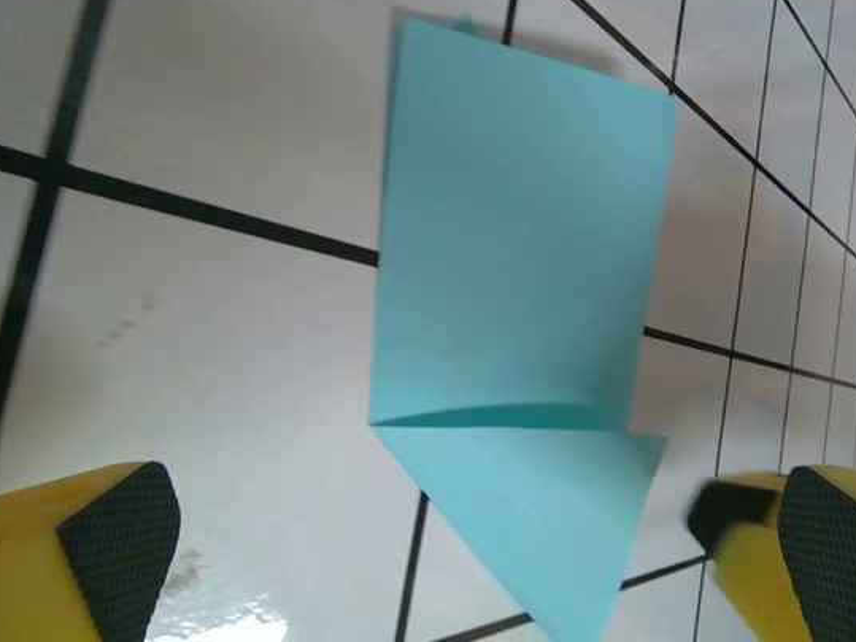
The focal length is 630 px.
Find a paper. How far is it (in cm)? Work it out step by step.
Location: (526, 174)
Edge pixels: (507, 588), (539, 57)
Apparent size = √((539 - 507)² + (588 - 57)²) = 532 px
Actual size ≈ 16.3 cm
Depth = focal length × actual size / apparent size = 630 × 16.3 / 532 = 19.3 cm
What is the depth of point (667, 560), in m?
0.28
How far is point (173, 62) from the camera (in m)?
0.12
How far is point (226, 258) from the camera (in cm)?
12.5
